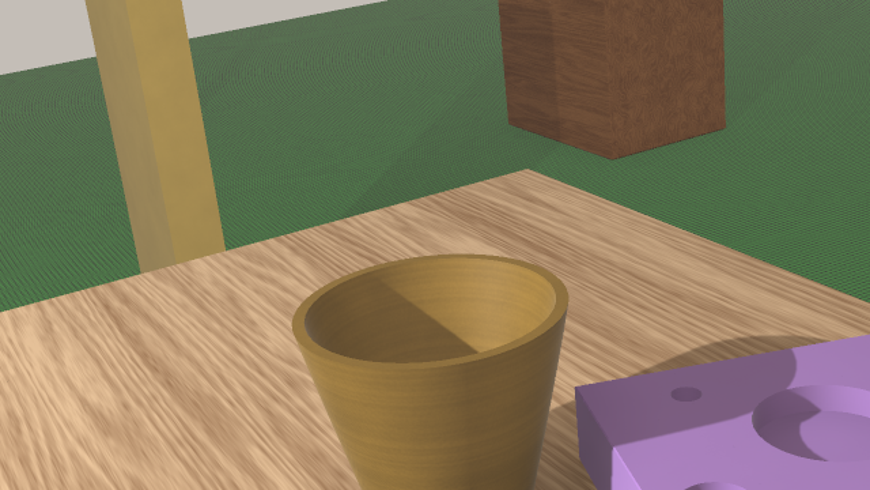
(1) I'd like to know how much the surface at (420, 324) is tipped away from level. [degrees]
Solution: 77
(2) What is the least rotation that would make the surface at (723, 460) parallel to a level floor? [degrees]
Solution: 0
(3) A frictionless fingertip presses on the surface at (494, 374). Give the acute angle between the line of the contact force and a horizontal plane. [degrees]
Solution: 12
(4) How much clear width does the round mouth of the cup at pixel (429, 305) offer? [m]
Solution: 0.085
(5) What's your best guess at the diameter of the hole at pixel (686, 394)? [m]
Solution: 0.011
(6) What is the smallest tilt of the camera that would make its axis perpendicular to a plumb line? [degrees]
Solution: 21
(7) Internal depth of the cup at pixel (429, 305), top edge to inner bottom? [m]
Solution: 0.073
